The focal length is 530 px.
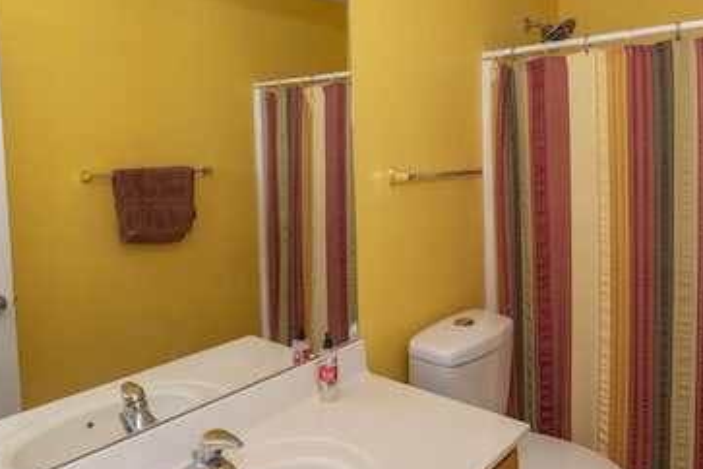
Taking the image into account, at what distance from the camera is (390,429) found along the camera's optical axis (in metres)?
1.22

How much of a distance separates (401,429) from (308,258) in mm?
483

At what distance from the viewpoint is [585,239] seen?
1774 mm

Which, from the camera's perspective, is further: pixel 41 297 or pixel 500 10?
pixel 500 10

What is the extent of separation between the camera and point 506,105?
191cm

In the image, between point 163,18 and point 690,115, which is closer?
point 163,18

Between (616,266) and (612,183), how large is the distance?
0.93 feet

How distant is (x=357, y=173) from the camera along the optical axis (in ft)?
4.86

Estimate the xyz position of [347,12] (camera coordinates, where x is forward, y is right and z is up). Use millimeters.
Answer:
(1411, -4, 616)

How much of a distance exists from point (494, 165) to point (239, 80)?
3.65ft

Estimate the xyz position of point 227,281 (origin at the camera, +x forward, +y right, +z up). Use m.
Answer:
(1.27, -0.28, -0.10)

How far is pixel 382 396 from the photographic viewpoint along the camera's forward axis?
1.38 metres

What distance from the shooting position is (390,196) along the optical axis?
1603 millimetres

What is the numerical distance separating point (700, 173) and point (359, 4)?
3.79 ft

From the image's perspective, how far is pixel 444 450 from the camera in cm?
112

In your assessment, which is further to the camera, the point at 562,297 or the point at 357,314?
the point at 562,297

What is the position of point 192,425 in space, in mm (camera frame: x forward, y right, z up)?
(1170, -320, -389)

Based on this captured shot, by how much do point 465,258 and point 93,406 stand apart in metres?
1.29

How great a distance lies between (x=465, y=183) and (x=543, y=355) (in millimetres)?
701

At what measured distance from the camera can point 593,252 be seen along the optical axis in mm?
1763

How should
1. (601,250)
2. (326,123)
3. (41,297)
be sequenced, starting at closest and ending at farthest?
(41,297), (326,123), (601,250)

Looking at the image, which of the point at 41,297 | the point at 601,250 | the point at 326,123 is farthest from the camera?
the point at 601,250

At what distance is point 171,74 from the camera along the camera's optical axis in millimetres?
1135
